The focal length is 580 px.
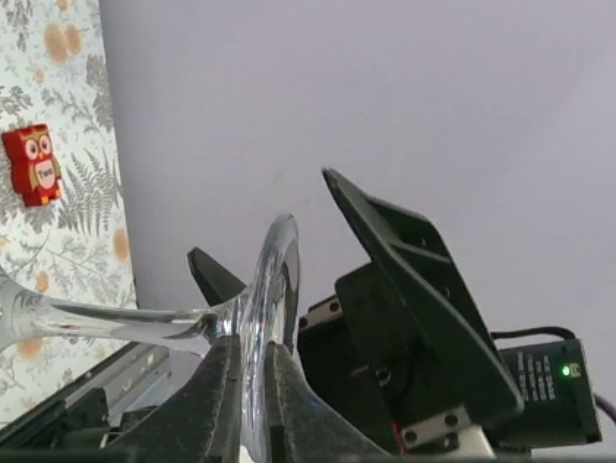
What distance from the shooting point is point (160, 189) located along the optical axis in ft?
2.48

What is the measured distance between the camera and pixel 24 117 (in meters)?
0.53

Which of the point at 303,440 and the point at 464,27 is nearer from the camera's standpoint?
the point at 303,440

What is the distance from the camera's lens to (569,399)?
0.999 ft

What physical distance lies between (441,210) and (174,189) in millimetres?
338

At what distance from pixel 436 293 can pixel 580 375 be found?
0.12 meters

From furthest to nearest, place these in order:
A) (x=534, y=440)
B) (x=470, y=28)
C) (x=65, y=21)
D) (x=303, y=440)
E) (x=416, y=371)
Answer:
(x=470, y=28) > (x=65, y=21) > (x=534, y=440) > (x=416, y=371) > (x=303, y=440)

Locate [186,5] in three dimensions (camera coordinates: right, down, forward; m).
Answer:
(-0.151, -0.278, 0.723)

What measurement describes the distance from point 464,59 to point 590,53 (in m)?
0.13

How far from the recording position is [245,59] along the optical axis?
720 mm

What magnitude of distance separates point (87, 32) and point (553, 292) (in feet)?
2.04

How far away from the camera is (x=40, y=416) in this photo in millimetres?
502

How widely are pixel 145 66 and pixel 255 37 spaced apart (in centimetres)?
14.6

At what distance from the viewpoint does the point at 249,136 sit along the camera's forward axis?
73.0 centimetres

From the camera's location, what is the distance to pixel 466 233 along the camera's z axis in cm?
70.3

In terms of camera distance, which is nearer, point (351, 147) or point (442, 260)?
point (442, 260)

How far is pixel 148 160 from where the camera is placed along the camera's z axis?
29.60 inches

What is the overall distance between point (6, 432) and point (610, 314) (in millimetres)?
658

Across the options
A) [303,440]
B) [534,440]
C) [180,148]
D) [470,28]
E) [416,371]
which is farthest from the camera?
[180,148]

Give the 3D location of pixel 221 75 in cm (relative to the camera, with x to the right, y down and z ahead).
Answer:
(-10.8, -19.2, 72.6)

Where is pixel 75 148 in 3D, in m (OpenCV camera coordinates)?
(-0.252, -0.090, 0.612)

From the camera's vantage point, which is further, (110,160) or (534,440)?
(110,160)

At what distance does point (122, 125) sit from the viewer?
748 mm
